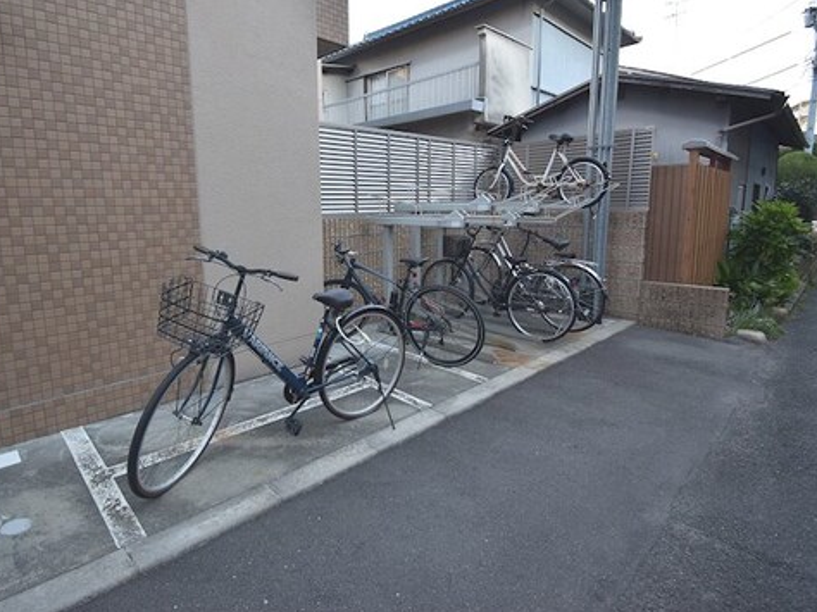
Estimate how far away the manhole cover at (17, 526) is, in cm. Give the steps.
Edge pixels: (0, 531), (32, 523)
Physical size: about 16.8 cm
Size in the image = sqrt((32 - 0)^2 + (531 - 523)^2) = 33 px
Focal length: about 490 px
Depth = focal length * physical size / size in the image = 490 * 16.8 / 33 = 249.5 cm
